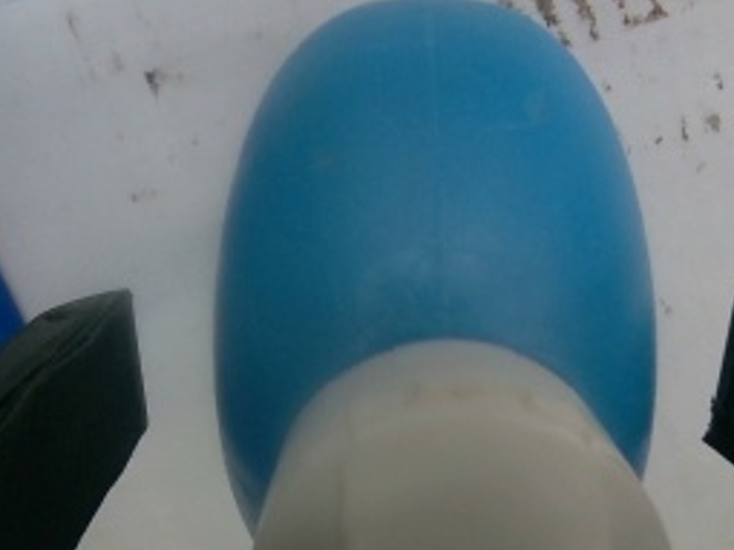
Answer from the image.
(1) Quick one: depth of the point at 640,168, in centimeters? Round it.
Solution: 22 cm
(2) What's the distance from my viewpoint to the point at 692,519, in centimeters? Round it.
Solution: 26 cm
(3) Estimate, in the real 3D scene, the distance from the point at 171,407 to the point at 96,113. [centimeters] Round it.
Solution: 12 cm
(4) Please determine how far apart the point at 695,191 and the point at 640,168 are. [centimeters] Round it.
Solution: 2 cm
